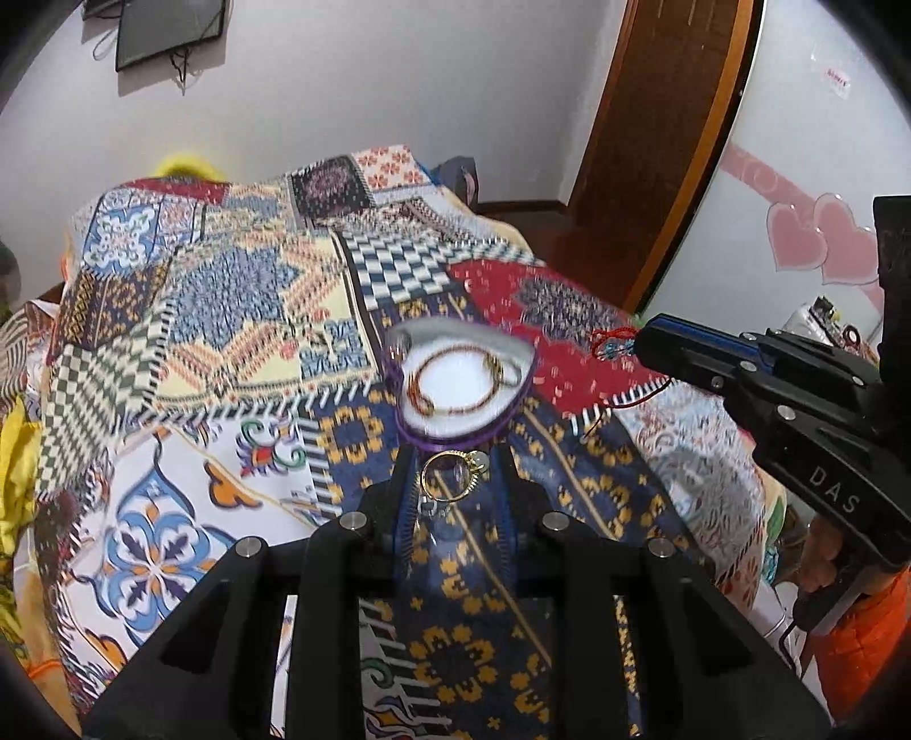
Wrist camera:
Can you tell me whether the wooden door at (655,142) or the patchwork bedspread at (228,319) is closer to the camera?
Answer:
The patchwork bedspread
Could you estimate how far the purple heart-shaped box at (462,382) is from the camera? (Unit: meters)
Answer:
0.213 meters
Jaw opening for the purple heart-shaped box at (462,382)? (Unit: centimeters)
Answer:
8.3 centimeters
